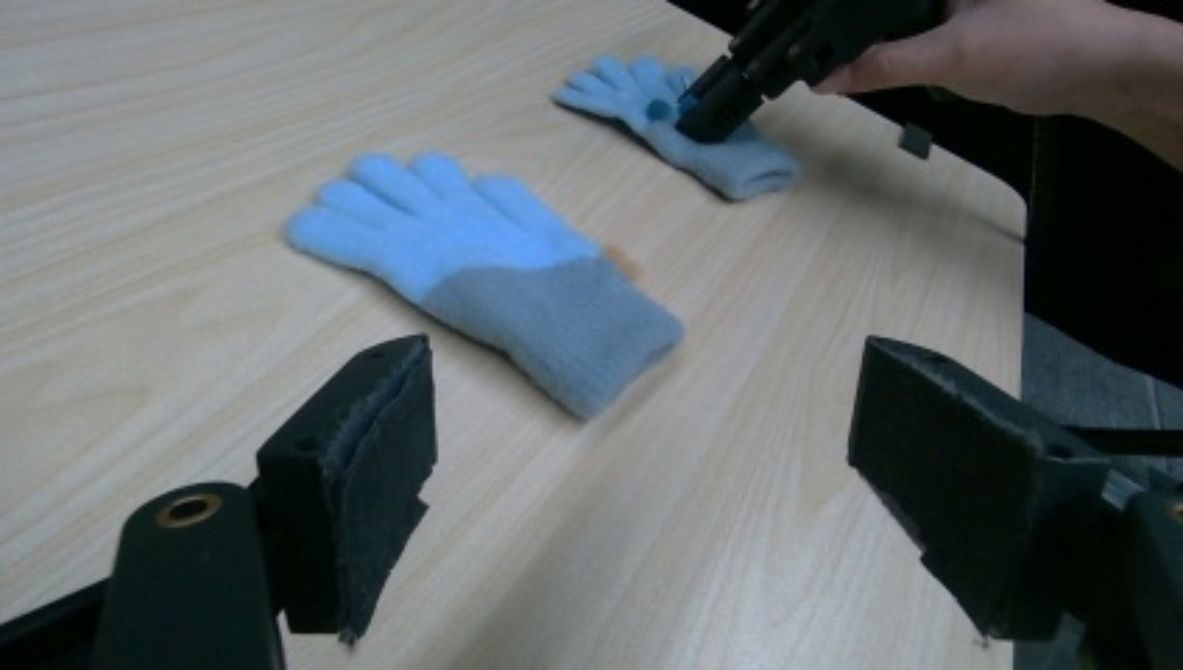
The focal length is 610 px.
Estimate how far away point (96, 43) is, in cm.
24.3
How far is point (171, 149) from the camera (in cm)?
21.6
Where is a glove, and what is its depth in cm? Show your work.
Position in the image: (458, 238)
Opposite edges: (347, 179), (654, 361)
Size in pixels = sqrt((654 - 347)^2 + (361 - 179)^2) = 357 px
Actual size ≈ 13.2 cm
Distance from the camera = focal length * actual size / size in pixels = 610 * 13.2 / 357 = 22.6 cm
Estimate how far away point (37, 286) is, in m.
0.167
